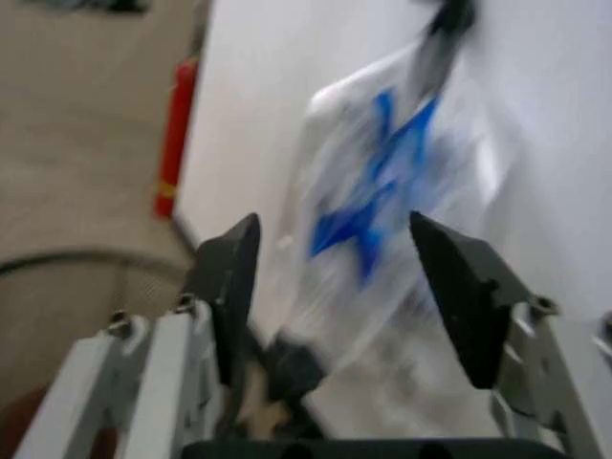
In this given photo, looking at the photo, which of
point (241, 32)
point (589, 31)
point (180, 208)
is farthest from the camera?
point (180, 208)

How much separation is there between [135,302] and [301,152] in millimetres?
546

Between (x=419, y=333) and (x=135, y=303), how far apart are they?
2.245 ft

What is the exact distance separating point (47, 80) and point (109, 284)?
4.059 ft

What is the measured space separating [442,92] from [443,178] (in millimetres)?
92

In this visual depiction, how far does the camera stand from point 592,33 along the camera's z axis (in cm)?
32.7

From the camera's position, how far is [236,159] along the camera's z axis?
0.757 metres

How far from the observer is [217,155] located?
816 millimetres

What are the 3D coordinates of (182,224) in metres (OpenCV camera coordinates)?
(-0.366, -0.015, 0.947)

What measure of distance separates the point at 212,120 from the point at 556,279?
773 millimetres

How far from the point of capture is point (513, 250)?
1.198 feet

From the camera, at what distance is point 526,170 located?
36.0 cm

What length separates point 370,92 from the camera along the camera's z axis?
457 mm

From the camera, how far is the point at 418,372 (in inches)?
13.93

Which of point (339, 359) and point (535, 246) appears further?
point (339, 359)

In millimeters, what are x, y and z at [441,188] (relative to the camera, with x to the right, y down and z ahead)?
(163, -37, 363)

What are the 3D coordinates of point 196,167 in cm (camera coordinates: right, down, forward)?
(-30.3, -13.5, 89.1)

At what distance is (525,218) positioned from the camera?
0.359 m

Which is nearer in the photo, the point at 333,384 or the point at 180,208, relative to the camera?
the point at 333,384

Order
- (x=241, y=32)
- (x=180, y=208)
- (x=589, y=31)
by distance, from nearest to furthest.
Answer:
(x=589, y=31) → (x=241, y=32) → (x=180, y=208)

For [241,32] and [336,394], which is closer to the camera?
[336,394]

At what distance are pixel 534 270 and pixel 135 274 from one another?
2.948 feet

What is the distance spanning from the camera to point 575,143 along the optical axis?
0.332 metres
